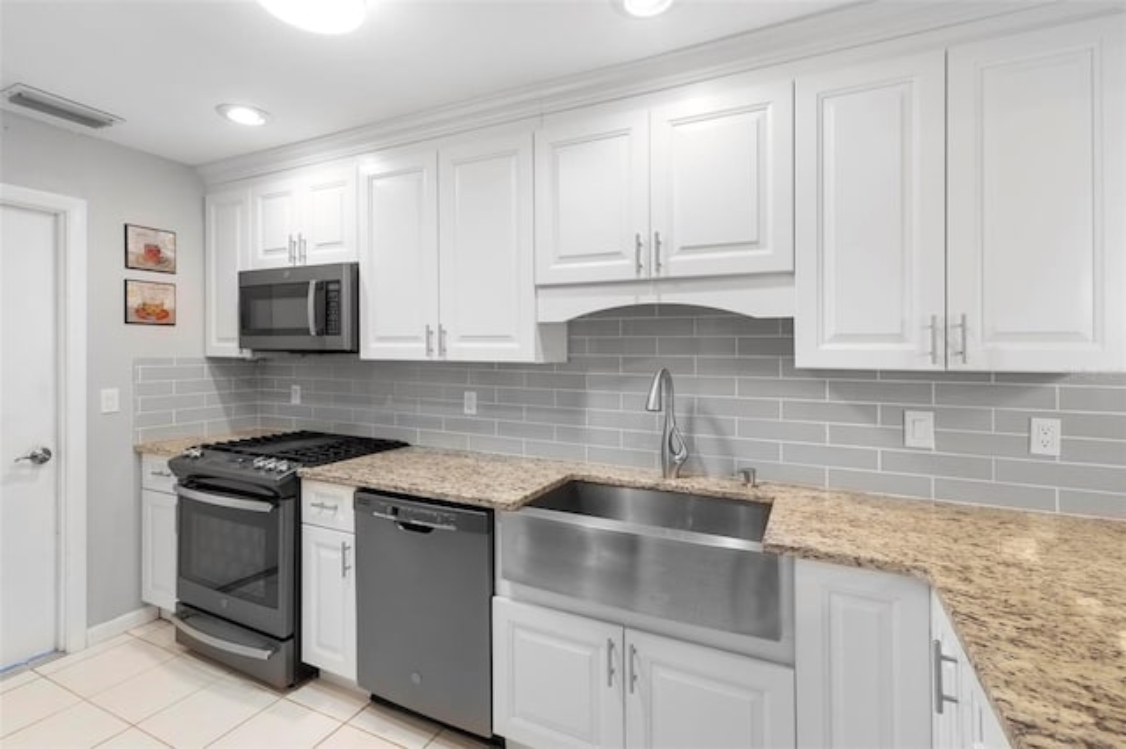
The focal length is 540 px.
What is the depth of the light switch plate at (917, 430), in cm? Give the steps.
Edges: (919, 410), (919, 449)
Real size ~ 13.0 cm
Size in pixels = 449 - 410 = 39 px
Depth = focal length * real size / size in pixels = 540 * 13.0 / 39 = 180.0 cm
